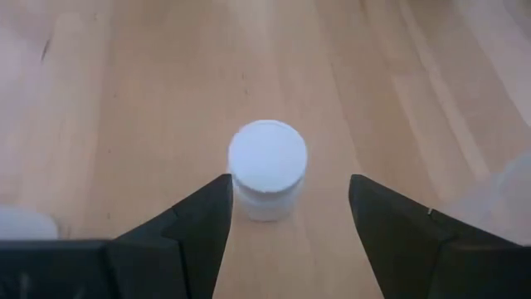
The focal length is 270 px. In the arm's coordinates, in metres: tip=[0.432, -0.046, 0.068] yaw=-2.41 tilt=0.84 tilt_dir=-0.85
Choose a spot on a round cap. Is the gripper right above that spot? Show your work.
Round cap: at (268, 154)
Going straight down, the gripper lands at: (278, 231)
Gap right in the image ≈ -0.010 m
Gap up in the image ≈ 0.019 m
Image right, in the arm's axes = (cos(yaw), sin(yaw)) = (cos(-2.41), sin(-2.41)) = (-0.744, -0.668)
Image up, in the arm's axes = (-sin(yaw), cos(yaw)) = (0.668, -0.744)
Move = gap right × image right + gap up × image up = -0.010 × (-0.744, -0.668) + 0.019 × (0.668, -0.744) = (0.020, -0.007) m
Target = tip + move = (0.432, -0.046) + (0.020, -0.007) = (0.452, -0.053) m
Length of the move = √(0.020² + (-0.007)²) = 0.021 m
Lined up (within 0.02 m)? 0.021 ≥ 0.02, so no
